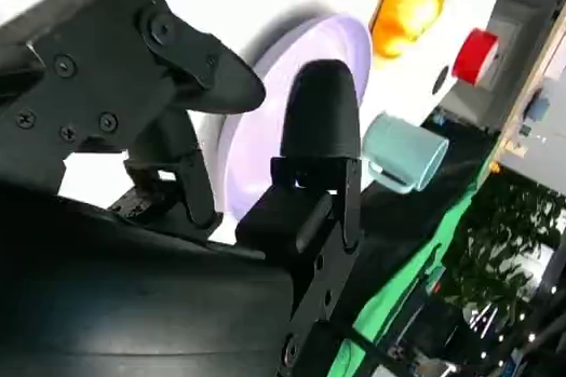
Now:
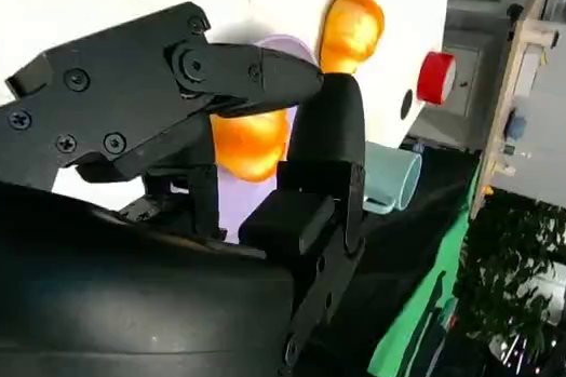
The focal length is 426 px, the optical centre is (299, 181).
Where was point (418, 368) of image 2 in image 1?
[396, 327]
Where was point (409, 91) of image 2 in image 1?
[446, 67]
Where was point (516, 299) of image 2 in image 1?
[497, 273]
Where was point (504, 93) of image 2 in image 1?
[535, 73]
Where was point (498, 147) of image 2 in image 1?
[515, 126]
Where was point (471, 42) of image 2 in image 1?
[513, 15]
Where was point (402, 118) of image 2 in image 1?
[433, 93]
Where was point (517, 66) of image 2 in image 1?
[554, 47]
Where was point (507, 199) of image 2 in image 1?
[510, 176]
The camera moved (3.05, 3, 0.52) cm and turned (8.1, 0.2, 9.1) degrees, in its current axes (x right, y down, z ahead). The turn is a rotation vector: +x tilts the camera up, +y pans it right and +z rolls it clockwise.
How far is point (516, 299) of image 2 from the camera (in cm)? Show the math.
In image 1: (497, 273)
Lens distortion: small
Without the rotation = (497, 273) rotated by (-8.1, -0.2, -9.1) degrees = (520, 304)
Disparity in y = 304 - 299 = 5 px, too small to triangulate
Estimated depth ≈ 404.2 cm
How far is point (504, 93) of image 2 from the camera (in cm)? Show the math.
In image 1: (535, 73)
Lens distortion: small
Without the rotation = (535, 73) rotated by (-8.1, -0.2, -9.1) degrees = (511, 101)
Disparity in y = 101 - 93 = 8 px, too small to triangulate
Estimated depth ≈ 184.4 cm
